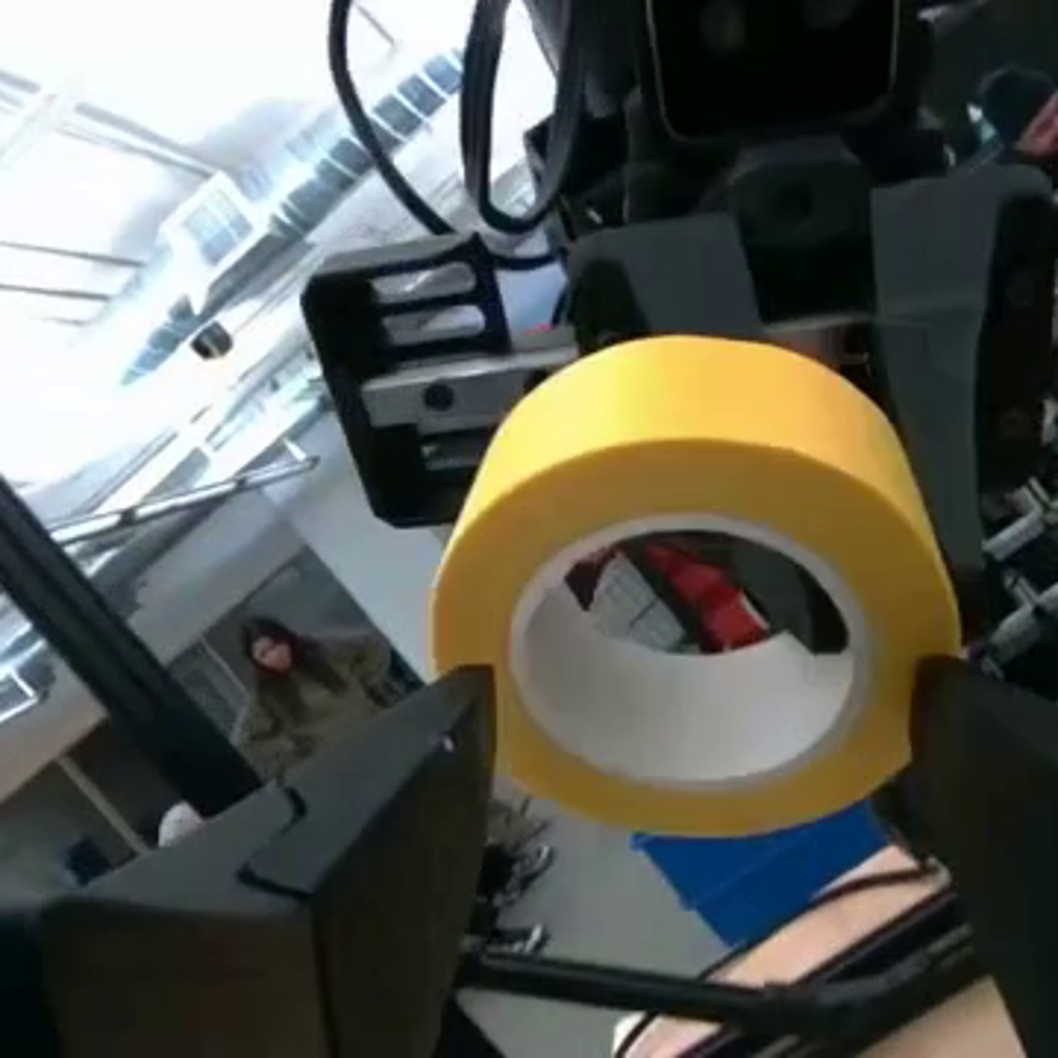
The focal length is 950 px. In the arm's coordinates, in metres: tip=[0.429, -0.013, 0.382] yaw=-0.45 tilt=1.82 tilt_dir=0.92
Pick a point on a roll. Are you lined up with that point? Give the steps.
Roll: pixel (692, 504)
Going straight down, the gripper lands at: (698, 695)
Error right in the picture: about 0.012 m
Error up in the picture: about -0.011 m, ignoring height (the point only appears above the landing spot because of the viewpoint)
Picture right, in the arm's axes = (cos(yaw), sin(yaw)) = (cos(-0.45), sin(-0.45)) = (0.900, -0.435)
Picture up, in the arm's axes = (-sin(yaw), cos(yaw)) = (0.435, 0.900)
Move = error right * picture right + error up * picture up = 0.012 * (0.900, -0.435) + (-0.011) * (0.435, 0.900) = (0.006, -0.015) m
Target = tip + move = (0.429, -0.013) + (0.006, -0.015) = (0.435, -0.028) m
Length of the move = sqrt(0.006^2 + (-0.015)^2) = 0.016 m
Lined up (within 0.02 m)? 0.016 < 0.02, so yes
